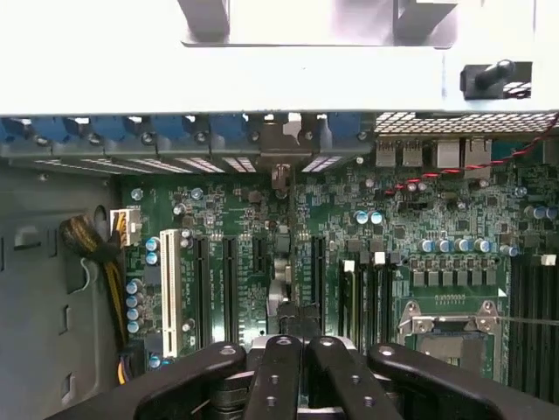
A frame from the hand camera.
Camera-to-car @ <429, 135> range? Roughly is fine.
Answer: No car visible
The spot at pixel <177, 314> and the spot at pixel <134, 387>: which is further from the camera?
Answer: The spot at pixel <177, 314>
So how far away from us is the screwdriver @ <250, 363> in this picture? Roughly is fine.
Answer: Not in the image
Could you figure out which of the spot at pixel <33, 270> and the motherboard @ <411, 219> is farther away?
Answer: The motherboard @ <411, 219>
